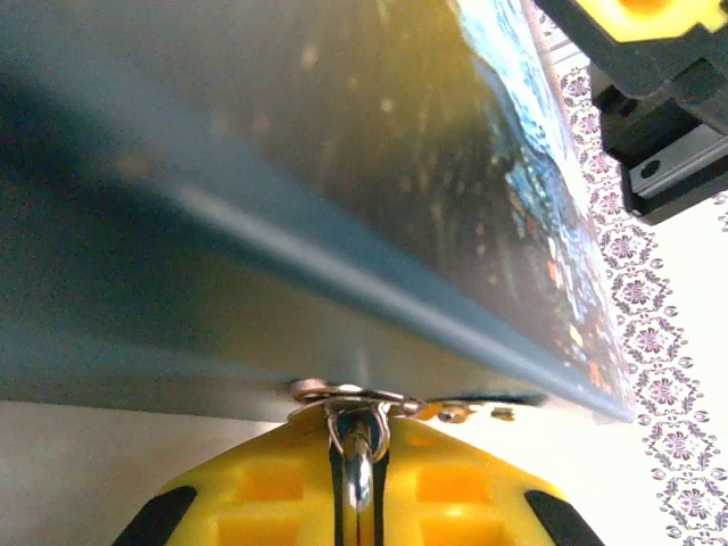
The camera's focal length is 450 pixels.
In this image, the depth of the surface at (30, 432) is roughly 69 millimeters.
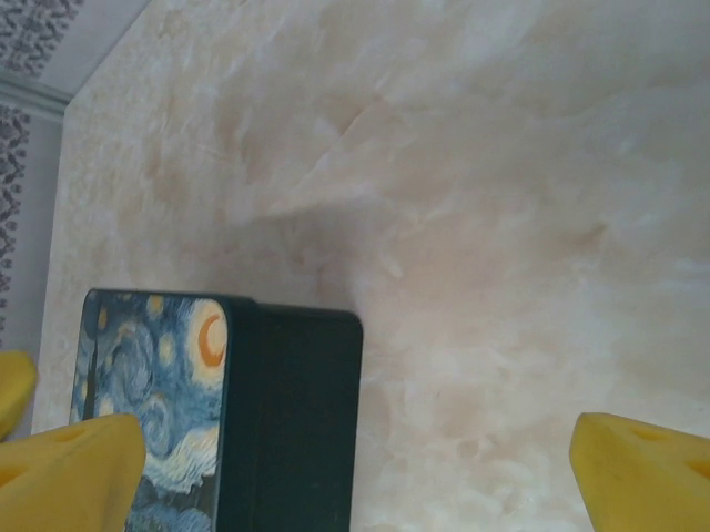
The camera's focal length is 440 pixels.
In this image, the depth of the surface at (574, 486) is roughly 144 millimeters.
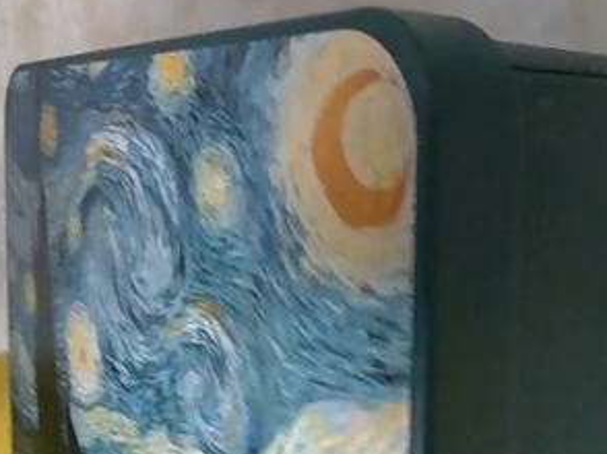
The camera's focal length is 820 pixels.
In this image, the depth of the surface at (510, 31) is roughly 175 millimeters.
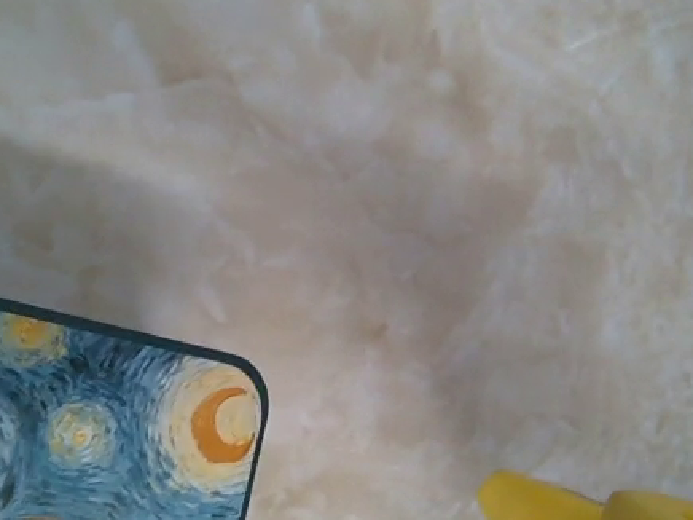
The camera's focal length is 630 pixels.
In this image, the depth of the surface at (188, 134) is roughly 238 millimeters.
